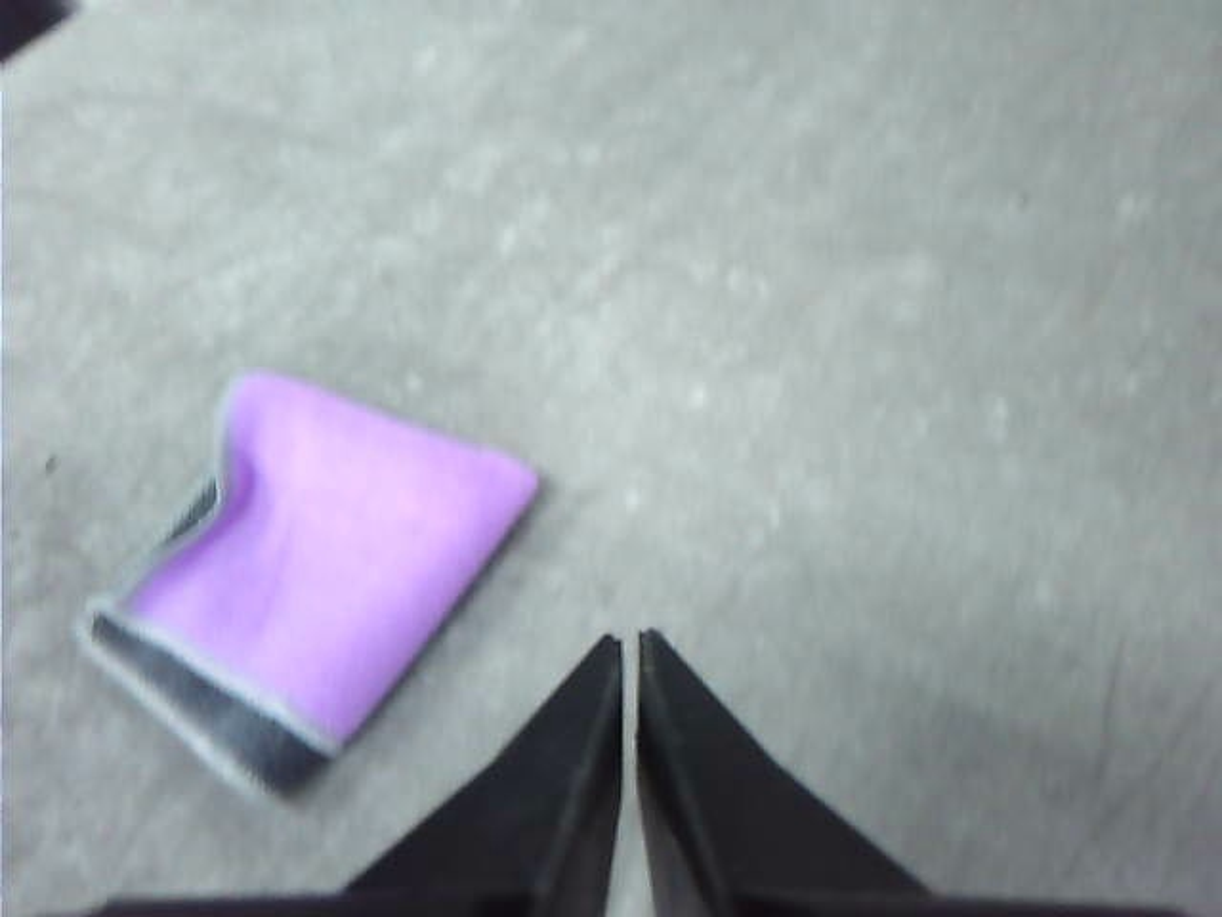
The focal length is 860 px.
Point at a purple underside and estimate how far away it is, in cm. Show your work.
Location: (358, 520)
Opposite edges: (241, 685), (395, 421)
Span in pixels = sqrt((395 - 241)^2 + (685 - 421)^2) = 306 px
Actual span ≈ 10.7 cm
Distance from the camera = focal length * actual span / span in pixels = 860 * 10.7 / 306 = 30.1 cm
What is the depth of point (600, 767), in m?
0.088
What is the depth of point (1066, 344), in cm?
31.9
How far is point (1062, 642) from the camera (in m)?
0.256
